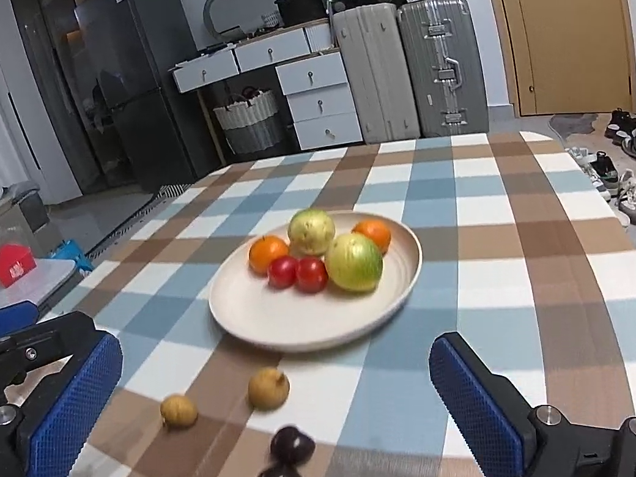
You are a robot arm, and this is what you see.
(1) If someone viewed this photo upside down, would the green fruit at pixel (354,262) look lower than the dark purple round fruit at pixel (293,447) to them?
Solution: yes
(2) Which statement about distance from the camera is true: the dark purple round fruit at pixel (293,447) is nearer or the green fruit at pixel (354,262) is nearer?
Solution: the dark purple round fruit is nearer
